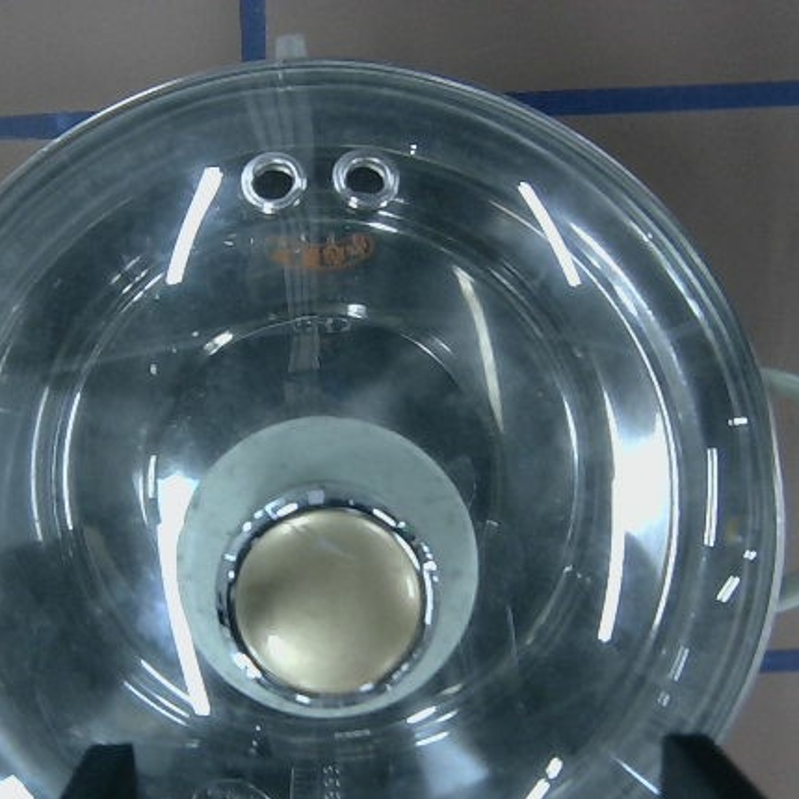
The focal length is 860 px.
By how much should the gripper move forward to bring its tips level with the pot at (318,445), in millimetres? 39
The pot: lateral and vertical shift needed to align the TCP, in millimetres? left 14, up 54
